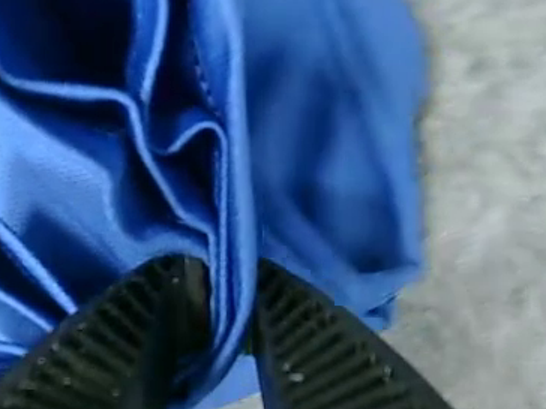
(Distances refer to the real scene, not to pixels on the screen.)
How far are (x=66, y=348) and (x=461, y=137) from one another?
0.134 metres

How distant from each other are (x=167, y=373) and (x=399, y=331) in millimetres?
112

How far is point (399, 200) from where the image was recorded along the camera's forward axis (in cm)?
18.2

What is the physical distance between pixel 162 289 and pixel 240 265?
0.014 m

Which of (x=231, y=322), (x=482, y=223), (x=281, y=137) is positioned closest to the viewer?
(x=231, y=322)

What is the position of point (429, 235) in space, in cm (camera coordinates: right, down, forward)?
(4.5, 0.9, 20.2)

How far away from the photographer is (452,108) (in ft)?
0.637

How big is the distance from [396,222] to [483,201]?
0.113 ft

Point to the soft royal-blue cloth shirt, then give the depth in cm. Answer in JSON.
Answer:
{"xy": [84, 102], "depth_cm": 13.9}

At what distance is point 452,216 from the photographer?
201mm

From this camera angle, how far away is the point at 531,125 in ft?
0.647

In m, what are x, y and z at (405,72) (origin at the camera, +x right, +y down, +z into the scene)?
(0.034, -0.034, 0.176)

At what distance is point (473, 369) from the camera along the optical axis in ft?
0.702

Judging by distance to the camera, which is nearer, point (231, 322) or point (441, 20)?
point (231, 322)

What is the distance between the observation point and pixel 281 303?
0.112 m

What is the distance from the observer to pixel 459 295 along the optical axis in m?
0.208

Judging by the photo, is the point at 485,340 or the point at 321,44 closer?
the point at 321,44

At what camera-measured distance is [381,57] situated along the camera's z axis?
0.572 feet
